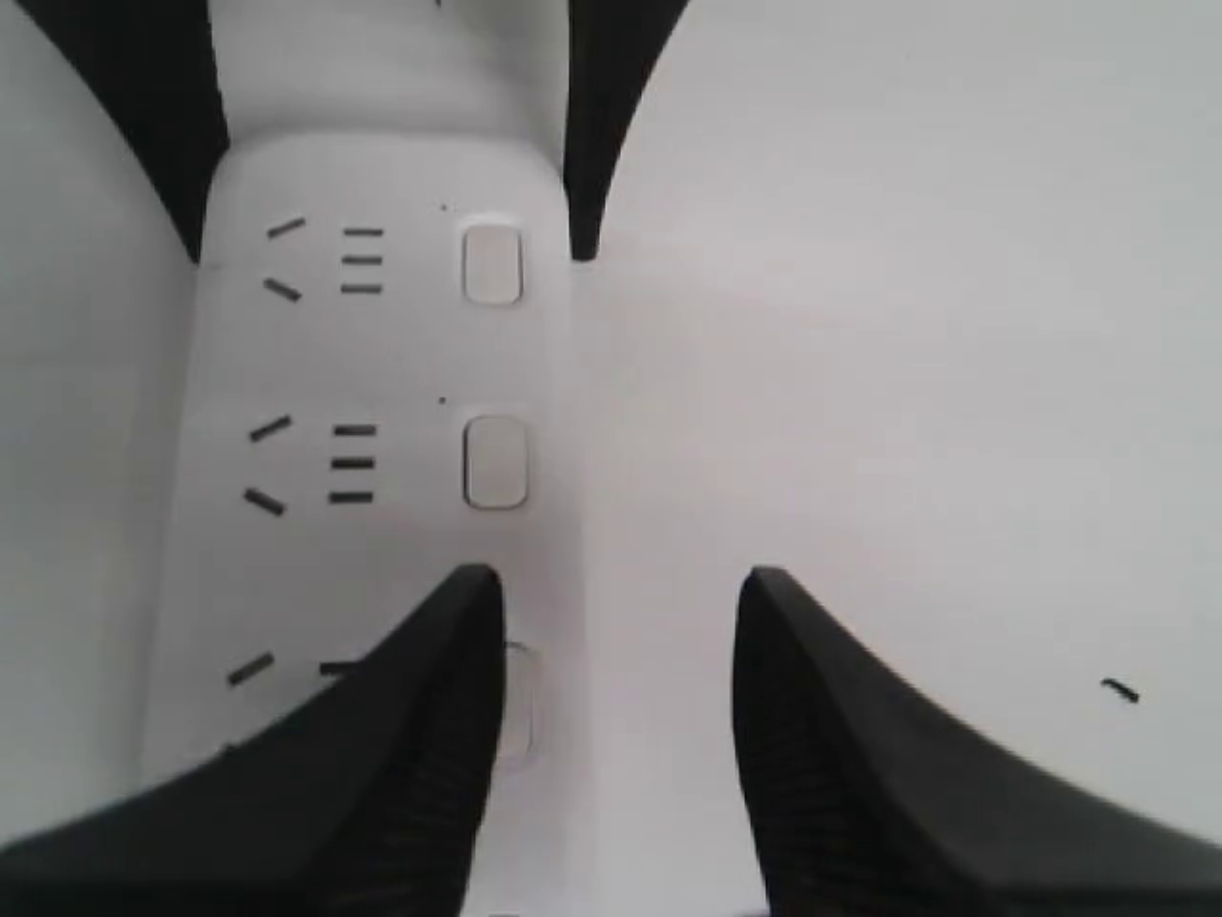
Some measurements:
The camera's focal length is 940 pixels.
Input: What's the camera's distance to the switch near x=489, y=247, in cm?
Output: approximately 19.2 cm
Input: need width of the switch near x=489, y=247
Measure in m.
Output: approximately 0.012 m
